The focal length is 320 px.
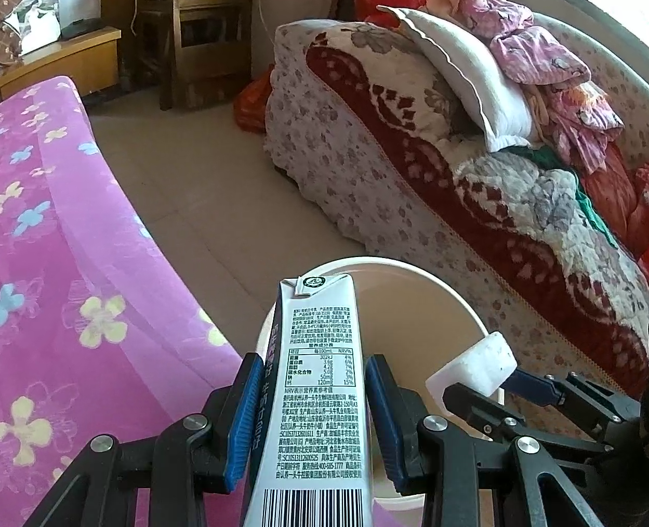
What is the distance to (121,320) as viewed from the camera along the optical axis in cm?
16.9

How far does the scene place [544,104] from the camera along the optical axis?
587 millimetres

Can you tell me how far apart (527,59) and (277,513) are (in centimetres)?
82.5

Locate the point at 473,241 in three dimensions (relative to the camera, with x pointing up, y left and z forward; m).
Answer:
(0.043, -0.265, 0.527)

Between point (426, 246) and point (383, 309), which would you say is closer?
point (383, 309)

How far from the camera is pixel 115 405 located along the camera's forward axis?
0.137 meters

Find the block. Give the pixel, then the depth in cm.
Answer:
(472, 366), 16.4 cm

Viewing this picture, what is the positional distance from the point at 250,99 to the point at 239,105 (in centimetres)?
5.7

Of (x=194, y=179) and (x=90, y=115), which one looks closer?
(x=194, y=179)

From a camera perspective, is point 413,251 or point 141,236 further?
point 413,251

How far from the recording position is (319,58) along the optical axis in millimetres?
586

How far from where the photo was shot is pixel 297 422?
0.284ft

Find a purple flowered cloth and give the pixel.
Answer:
(7,270)

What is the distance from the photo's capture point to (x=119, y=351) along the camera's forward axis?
15.7 cm

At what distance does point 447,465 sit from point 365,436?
29 mm

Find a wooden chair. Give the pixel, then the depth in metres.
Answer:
[210,26], 1.054 metres

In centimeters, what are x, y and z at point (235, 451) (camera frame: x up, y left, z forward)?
(-4.8, 2.2, 6.9)

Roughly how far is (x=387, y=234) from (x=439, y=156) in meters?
0.248

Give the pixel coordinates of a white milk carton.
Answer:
(313, 415)

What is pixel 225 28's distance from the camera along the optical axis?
3.622 feet

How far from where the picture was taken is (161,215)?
82.0 cm

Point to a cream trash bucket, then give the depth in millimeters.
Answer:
(443, 290), 362 millimeters
